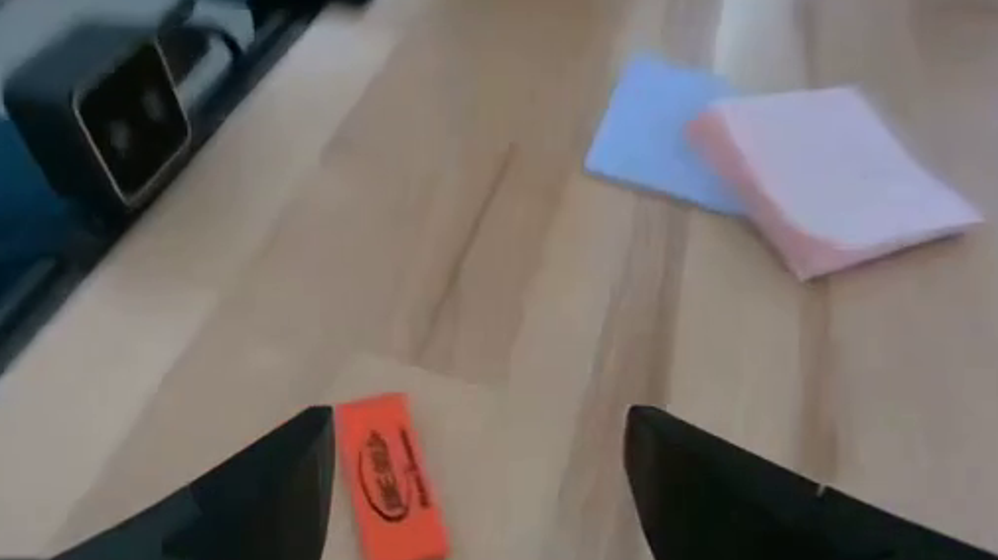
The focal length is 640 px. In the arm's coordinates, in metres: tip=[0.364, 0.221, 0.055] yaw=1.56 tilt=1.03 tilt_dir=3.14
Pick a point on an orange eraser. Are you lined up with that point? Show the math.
Orange eraser: at (389, 484)
Spot straight below the gripper: (462, 552)
Error right in the image ~ -0.018 m
Error up in the image ~ 0.015 m
Image right, in the arm's axes = (cos(yaw), sin(yaw)) = (cos(1.56), sin(1.56)) = (0.011, 1.000)
Image up, in the arm's axes = (-sin(yaw), cos(yaw)) = (-1.000, 0.011)
Move = error right * image right + error up * image up = -0.018 * (0.011, 1.000) + 0.015 * (-1.000, 0.011) = (-0.015, -0.018) m
Goal = tip + move = (0.364, 0.221) + (-0.015, -0.018) = (0.349, 0.203) m
Distance to move = sqrt((-0.015)**2 + (-0.018)**2) = 0.023 m
Lined up (within 0.02 m)? 0.023 >= 0.02, so no
